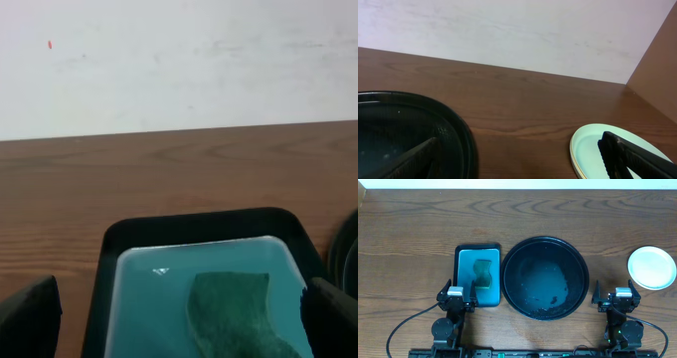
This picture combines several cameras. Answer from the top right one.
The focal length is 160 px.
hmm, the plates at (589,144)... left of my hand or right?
right
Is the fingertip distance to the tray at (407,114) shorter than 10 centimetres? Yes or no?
no
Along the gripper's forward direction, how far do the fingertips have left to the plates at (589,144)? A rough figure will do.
roughly 0.18 metres
